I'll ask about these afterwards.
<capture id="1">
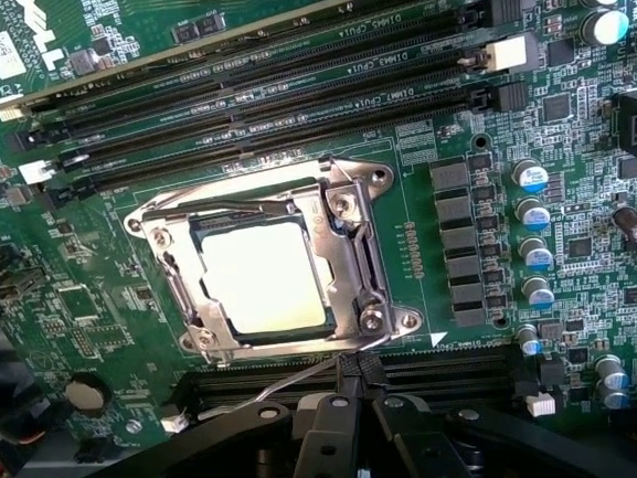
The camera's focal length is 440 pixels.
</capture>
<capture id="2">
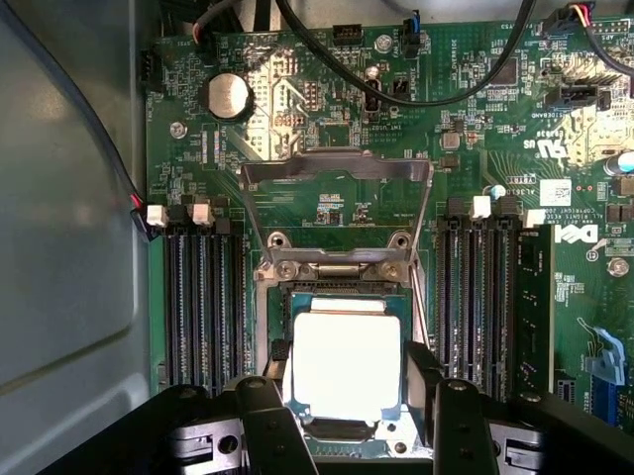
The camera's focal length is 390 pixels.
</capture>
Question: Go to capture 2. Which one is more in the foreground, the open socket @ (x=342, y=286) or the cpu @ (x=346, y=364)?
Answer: the cpu

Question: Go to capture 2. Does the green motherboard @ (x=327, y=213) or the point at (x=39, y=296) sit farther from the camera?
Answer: the green motherboard @ (x=327, y=213)

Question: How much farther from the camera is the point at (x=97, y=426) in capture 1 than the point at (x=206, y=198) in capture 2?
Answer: 46 mm

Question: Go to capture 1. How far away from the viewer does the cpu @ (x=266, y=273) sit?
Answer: 157 mm

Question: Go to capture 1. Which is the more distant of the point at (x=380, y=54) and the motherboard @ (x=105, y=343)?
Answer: the motherboard @ (x=105, y=343)

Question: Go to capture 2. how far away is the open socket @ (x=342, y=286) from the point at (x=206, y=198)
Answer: 75 mm

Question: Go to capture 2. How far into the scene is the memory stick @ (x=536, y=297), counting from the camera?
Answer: 150 mm

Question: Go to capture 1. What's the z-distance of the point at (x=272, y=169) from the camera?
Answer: 146 mm

